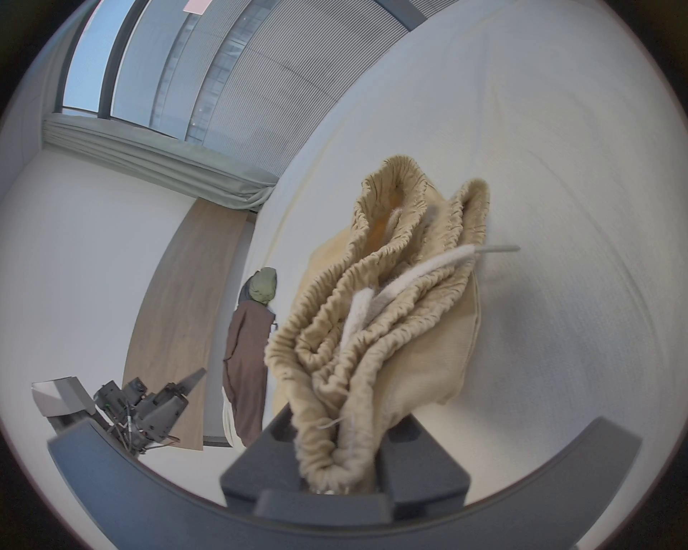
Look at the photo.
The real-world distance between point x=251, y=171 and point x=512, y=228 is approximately 135 cm.
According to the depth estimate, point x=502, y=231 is 11 cm from the camera.
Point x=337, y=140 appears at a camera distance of 46 cm.
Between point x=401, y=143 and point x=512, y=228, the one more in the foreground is point x=512, y=228.
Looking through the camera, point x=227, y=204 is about 108 cm away.
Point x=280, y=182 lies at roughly 101 cm from the camera.
